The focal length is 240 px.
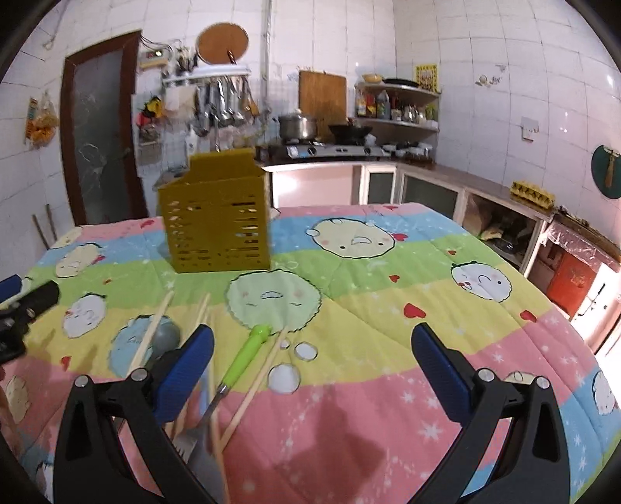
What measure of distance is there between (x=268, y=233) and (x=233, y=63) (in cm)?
161.2

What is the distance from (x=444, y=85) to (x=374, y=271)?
2086 millimetres

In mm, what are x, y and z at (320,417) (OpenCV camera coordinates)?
(6, 124, 150)

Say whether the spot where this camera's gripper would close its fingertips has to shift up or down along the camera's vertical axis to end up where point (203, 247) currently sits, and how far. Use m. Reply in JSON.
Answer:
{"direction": "up", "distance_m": 0.046}

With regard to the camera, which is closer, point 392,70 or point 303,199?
point 303,199

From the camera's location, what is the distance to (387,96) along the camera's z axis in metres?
1.623

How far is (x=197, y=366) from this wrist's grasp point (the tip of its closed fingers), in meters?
0.067

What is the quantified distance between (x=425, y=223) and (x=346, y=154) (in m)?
1.075

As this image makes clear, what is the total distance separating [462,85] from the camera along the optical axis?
1.260 metres

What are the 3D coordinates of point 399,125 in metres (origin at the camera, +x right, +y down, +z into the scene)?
(0.793, -1.169, 1.836)

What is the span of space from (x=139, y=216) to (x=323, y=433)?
178.0 cm

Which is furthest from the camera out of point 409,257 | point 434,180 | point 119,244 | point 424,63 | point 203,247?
point 424,63

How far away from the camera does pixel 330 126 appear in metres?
1.493

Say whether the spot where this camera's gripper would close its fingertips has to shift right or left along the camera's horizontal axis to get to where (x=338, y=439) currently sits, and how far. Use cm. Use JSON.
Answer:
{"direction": "right", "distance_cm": 1.8}

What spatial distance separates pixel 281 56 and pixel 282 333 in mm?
1876

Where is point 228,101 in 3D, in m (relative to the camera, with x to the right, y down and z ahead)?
(-0.548, -1.006, 1.268)

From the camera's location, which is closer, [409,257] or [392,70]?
[409,257]

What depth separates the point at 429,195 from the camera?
54.24 inches

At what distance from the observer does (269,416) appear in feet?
0.495

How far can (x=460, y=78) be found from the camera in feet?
4.073

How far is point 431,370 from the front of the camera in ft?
0.269

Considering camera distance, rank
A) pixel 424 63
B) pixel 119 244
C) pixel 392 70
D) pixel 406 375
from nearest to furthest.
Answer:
1. pixel 406 375
2. pixel 119 244
3. pixel 424 63
4. pixel 392 70

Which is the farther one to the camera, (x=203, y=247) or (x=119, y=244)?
(x=119, y=244)

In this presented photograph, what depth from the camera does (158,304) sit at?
0.255m

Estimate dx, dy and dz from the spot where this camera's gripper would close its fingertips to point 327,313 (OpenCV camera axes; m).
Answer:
(0.016, 0.028, 0.127)

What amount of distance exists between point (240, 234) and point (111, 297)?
0.222 meters

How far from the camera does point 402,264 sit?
32.7 centimetres
